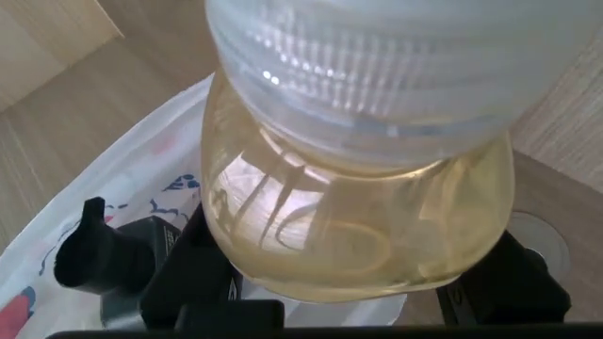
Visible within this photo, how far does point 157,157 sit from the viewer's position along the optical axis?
0.646 ft

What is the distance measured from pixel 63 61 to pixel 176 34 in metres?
0.17

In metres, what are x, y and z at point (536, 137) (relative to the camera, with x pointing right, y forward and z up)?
(0.196, 0.255, 0.025)

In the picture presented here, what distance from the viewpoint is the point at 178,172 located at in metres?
0.21

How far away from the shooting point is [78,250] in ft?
0.47

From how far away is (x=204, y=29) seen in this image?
0.47m

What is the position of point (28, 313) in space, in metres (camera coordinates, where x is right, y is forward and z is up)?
(-0.156, 0.176, -0.083)

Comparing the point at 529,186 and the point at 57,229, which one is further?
the point at 529,186

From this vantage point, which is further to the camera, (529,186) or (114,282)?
(529,186)

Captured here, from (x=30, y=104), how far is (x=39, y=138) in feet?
0.26

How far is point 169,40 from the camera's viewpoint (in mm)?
467

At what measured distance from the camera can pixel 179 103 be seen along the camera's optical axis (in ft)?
0.64

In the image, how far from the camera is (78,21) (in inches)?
17.01

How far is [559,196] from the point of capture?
0.26m

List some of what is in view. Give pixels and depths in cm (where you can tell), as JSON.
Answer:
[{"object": "bag", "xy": [141, 160], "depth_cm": 19.3}, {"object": "bottle", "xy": [358, 217]}]

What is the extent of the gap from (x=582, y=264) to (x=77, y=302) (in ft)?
1.17

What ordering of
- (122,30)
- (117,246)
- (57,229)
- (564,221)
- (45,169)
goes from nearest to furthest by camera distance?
(117,246) → (57,229) → (564,221) → (45,169) → (122,30)

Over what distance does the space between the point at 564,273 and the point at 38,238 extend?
1.182 ft
